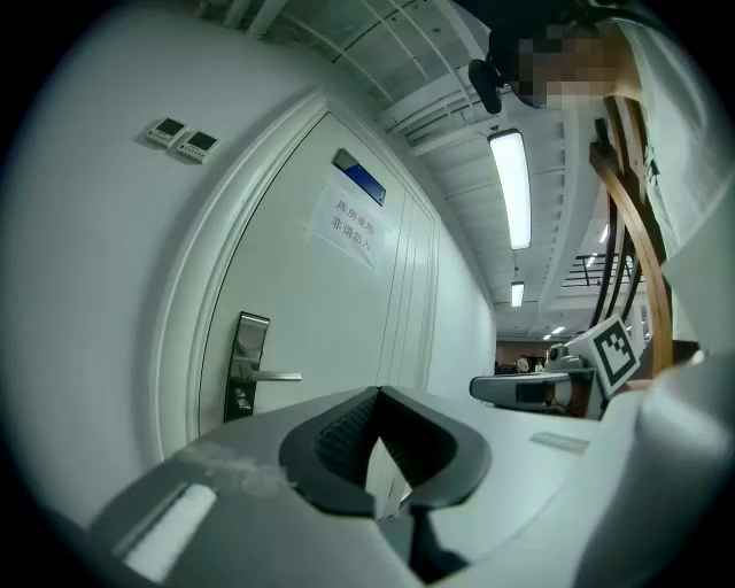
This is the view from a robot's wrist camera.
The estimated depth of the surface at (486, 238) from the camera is one thousand six hundred nine millimetres.
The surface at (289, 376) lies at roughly four hundred thirty-five millimetres from the camera.
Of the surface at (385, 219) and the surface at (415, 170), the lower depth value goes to the surface at (385, 219).
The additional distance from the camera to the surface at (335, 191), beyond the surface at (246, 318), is two hundred eight millimetres.
